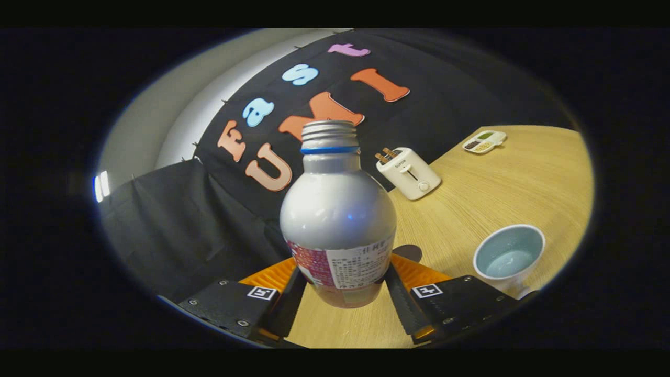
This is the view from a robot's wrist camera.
Question: Out of the surface at (326, 229) and the coaster @ (410, 252), which is closer in?
a: the coaster @ (410, 252)
b: the surface at (326, 229)
Answer: b: the surface at (326, 229)

Question: Tell me the distance from the camera to the silver bottle @ (338, 219).
a: 0.08 metres
b: 0.05 metres
Answer: a: 0.08 metres

Question: Guess how far the toaster @ (409, 173) is from the lens.
a: 0.44 metres
b: 0.23 metres
c: 0.84 metres
d: 1.58 metres
Answer: a: 0.44 metres

